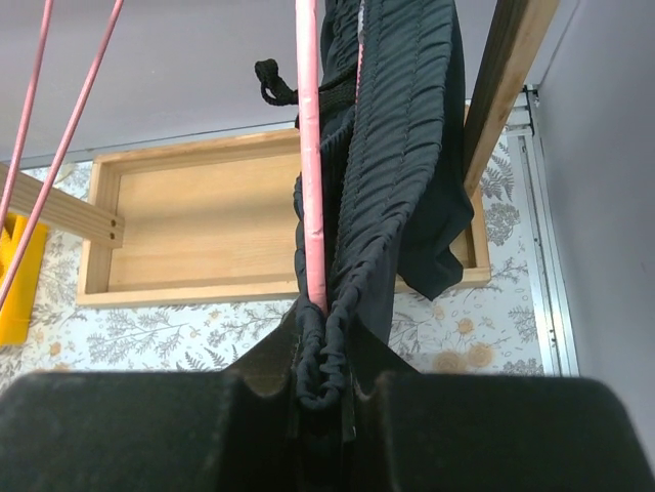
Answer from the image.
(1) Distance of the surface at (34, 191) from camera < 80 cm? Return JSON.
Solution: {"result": true}
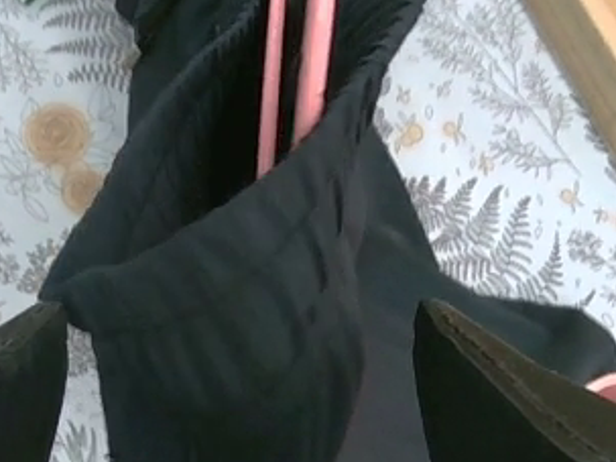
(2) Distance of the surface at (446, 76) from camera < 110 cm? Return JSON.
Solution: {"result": true}
